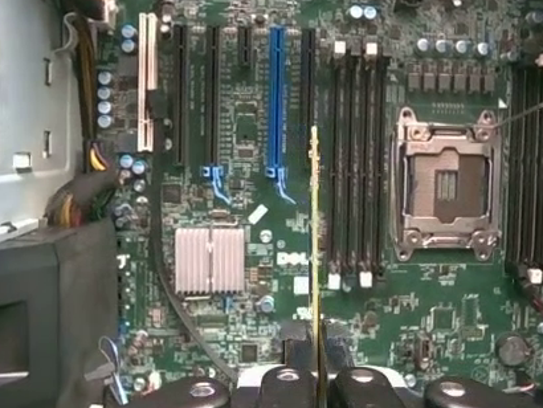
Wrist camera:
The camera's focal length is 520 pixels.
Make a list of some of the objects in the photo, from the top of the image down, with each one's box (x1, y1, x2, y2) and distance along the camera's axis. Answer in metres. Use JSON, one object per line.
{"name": "black RAM slot", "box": [172, 25, 191, 166], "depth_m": 0.334}
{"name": "black RAM slot", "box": [205, 26, 221, 166], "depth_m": 0.334}
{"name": "blue PCIe slot", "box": [265, 26, 295, 203], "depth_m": 0.338}
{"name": "black RAM slot", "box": [237, 26, 253, 72], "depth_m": 0.333}
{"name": "black RAM slot", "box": [299, 29, 317, 170], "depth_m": 0.339}
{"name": "black RAM slot", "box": [335, 56, 354, 276], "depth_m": 0.348}
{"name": "black RAM slot", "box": [347, 57, 368, 274], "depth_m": 0.349}
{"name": "black RAM slot", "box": [371, 57, 387, 277], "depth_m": 0.348}
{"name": "black RAM slot", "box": [328, 62, 346, 273], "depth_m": 0.349}
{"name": "black RAM slot", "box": [362, 64, 381, 274], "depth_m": 0.350}
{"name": "black RAM slot", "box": [506, 69, 527, 261], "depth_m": 0.359}
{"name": "black RAM slot", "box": [523, 70, 542, 261], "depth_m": 0.359}
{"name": "silver CPU socket", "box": [391, 107, 501, 261], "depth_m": 0.355}
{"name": "black cable", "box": [148, 119, 237, 385], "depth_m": 0.339}
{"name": "silver heatsink", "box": [175, 228, 245, 295], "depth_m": 0.341}

